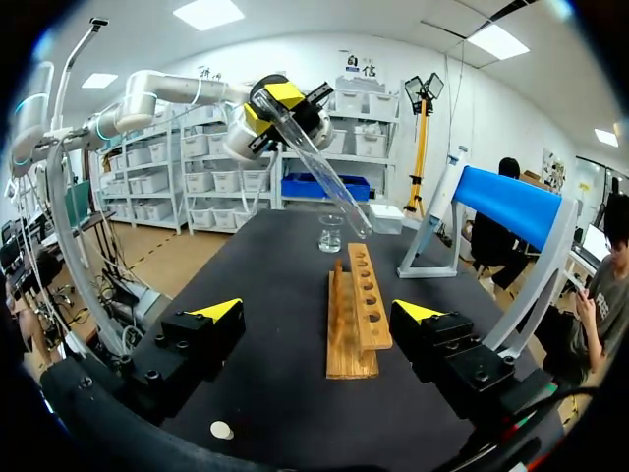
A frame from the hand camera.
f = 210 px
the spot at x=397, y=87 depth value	192 centimeters
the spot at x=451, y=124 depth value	201 centimeters
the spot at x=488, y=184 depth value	23 centimeters
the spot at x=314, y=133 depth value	31 centimeters
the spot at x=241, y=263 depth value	48 centimeters
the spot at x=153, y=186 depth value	218 centimeters
